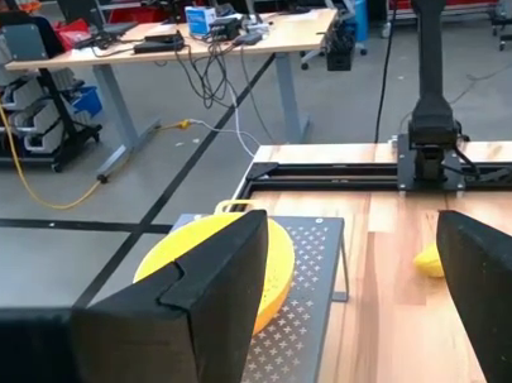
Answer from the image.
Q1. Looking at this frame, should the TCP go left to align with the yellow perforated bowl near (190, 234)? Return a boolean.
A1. true

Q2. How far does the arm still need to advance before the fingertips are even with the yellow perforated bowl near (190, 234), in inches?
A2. 11.3 in

